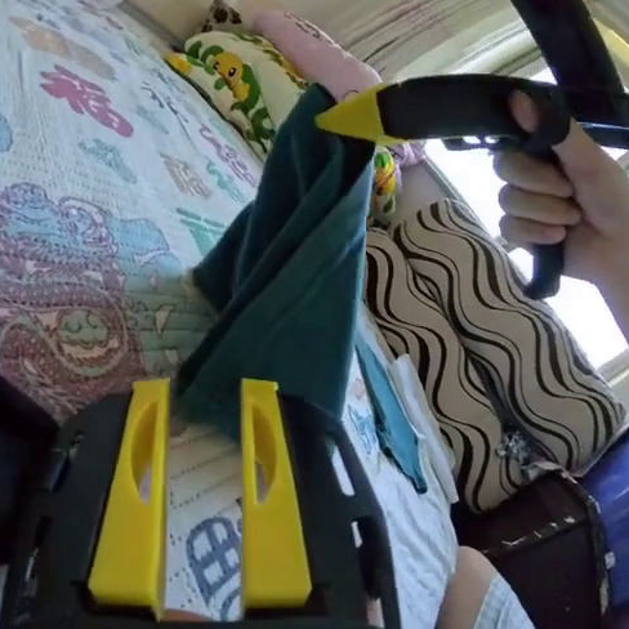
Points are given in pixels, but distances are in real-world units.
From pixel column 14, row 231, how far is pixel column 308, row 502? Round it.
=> roughly 22 cm
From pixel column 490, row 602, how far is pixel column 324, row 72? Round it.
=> roughly 159 cm
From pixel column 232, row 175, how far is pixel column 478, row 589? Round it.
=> roughly 90 cm
